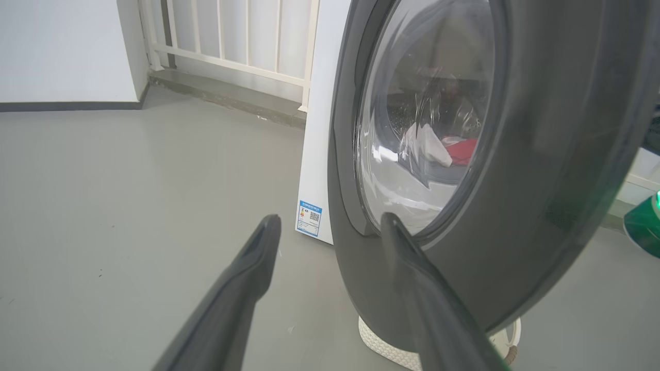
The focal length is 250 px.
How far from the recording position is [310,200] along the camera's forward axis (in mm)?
664

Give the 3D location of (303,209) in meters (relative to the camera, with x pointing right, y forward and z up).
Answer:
(-0.069, 0.690, -0.081)

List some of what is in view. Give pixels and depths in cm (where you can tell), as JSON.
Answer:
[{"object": "door", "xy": [542, 169]}, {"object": "clothes", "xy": [458, 149]}, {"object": "white railing", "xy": [247, 34], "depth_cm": 117.0}]

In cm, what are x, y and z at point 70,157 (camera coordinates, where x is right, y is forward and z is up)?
(-99.2, 91.8, 9.1)

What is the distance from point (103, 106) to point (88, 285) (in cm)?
114.4

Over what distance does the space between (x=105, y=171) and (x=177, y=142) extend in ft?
0.981

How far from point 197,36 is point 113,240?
109.5 cm

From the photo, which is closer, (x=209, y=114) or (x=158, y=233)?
(x=158, y=233)

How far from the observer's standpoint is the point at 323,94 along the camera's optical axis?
515 millimetres

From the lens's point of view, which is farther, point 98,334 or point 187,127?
point 187,127

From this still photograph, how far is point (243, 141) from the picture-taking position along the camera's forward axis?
3.837 feet

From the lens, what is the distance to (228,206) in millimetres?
811

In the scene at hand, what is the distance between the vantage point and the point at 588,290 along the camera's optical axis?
2.393 feet

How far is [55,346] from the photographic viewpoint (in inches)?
16.75

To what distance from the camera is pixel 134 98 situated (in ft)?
4.125

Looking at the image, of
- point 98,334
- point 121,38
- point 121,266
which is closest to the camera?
point 98,334

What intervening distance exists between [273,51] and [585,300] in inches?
58.54

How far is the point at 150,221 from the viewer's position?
716mm
